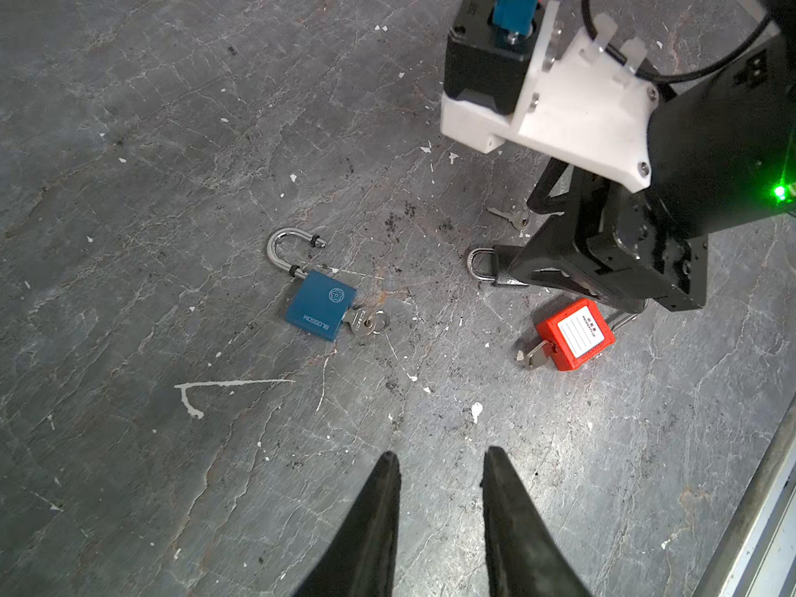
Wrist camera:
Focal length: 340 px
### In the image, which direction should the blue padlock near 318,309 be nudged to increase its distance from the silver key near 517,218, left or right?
left

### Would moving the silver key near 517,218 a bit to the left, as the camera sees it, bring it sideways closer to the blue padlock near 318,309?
yes

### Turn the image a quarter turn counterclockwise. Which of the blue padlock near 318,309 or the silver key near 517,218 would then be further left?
the silver key

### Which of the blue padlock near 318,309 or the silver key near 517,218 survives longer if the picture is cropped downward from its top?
the blue padlock

